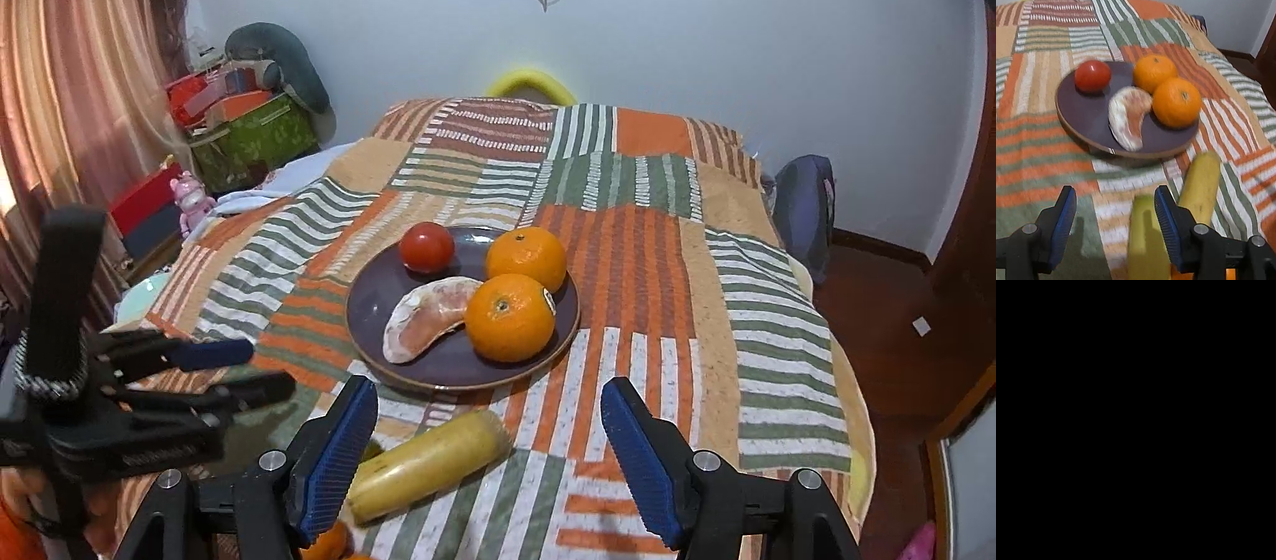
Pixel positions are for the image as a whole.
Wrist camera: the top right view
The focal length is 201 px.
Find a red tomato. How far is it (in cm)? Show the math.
Position in the image: (1092, 76)
Edge pixels: (1074, 76), (1111, 76)
Size in pixels = 1111 - 1074 = 37 px
Real size: about 5.0 cm
Depth = focal length * real size / size in pixels = 201 * 5.0 / 37 = 27.2 cm
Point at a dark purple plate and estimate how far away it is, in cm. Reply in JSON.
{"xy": [1083, 112], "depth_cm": 24.4}
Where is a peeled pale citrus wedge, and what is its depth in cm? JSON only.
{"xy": [1127, 115], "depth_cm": 22.6}
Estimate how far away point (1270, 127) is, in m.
0.300
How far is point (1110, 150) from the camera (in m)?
0.199
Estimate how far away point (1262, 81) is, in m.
1.560
